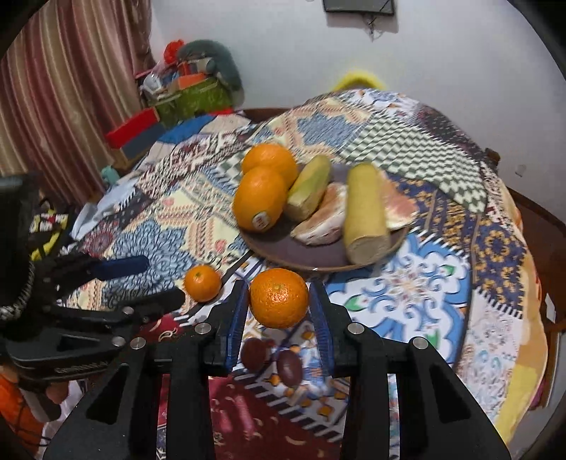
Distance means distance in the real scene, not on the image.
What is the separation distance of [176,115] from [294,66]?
0.892m

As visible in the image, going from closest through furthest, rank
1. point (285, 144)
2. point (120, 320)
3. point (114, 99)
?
1. point (120, 320)
2. point (285, 144)
3. point (114, 99)

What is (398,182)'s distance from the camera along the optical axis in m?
0.270

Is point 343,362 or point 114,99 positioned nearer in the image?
point 343,362

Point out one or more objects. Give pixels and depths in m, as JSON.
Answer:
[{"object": "plate", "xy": [283, 255], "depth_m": 0.197}, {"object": "small orange", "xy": [279, 297], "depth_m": 0.112}]

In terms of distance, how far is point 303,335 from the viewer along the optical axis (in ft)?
0.501

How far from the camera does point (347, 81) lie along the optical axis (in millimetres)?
1052

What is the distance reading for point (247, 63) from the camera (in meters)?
1.209

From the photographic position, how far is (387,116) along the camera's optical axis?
387 mm

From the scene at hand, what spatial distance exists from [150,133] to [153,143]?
61mm

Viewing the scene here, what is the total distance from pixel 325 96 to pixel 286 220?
0.533 meters

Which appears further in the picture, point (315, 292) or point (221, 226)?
point (221, 226)

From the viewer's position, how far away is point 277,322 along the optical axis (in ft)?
0.364

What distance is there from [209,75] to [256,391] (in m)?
1.756

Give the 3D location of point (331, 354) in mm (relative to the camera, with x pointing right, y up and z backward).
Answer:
(20, -42, -67)

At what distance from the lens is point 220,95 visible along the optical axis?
1370 mm

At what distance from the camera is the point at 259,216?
0.618 feet

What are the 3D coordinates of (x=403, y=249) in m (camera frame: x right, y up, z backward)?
(0.122, -0.014, -0.186)
